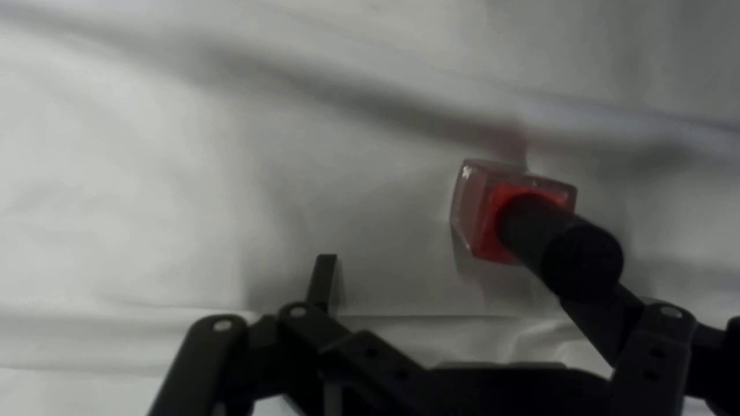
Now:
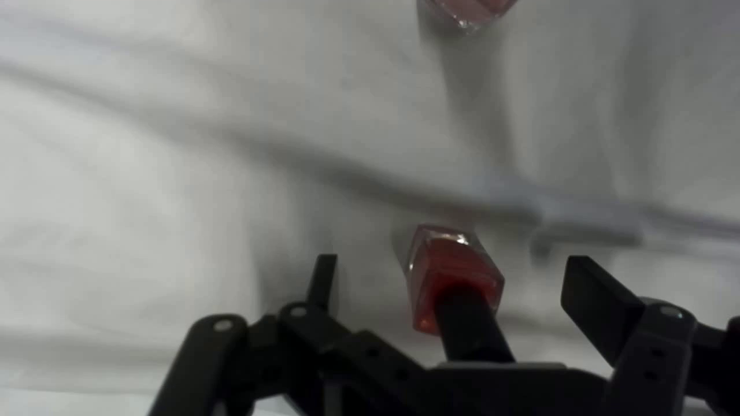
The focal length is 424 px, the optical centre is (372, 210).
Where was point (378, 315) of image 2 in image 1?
[418, 270]
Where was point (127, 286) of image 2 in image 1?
[134, 244]
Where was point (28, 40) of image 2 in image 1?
out of view
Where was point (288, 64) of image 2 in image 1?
out of view
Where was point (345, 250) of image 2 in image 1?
[379, 193]
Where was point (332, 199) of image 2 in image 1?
[363, 132]
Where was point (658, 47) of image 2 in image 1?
out of view
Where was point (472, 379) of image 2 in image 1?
on the gripper
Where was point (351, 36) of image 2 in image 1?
out of view
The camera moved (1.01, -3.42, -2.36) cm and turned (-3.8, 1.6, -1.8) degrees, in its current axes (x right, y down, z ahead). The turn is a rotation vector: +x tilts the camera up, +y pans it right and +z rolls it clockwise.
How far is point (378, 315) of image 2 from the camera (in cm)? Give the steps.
In image 1: (418, 270)
Lens distortion: small
Corrected for the turn = (418, 270) rotated by (3.8, -1.6, 1.8) degrees = (404, 243)
Disparity in y = 243 − 315 = -72 px
Pixels from centre = 243 − 210 = 33 px
Depth = (focal length × move down − pixels from centre × move ahead) / disparity = (424 × (-3.42) − 33 × (-2.36)) / (-72) = (-1450.08 − (-77.88)) / (-72) = -1372.2 / (-72) = 19.1 cm
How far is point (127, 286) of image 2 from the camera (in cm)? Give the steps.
In image 1: (134, 244)
Lens distortion: small
Corrected for the turn = (134, 244) rotated by (3.8, -1.6, 1.8) degrees = (118, 208)
Disparity in y = 208 − 286 = -78 px
Pixels from centre = 208 − 210 = -2 px
Depth = (focal length × move down − pixels from centre × move ahead) / disparity = (424 × (-3.42) − (-2) × (-2.36)) / (-78) = (-1450.08 − 4.72) / (-78) = -1454.8 / (-78) = 18.7 cm
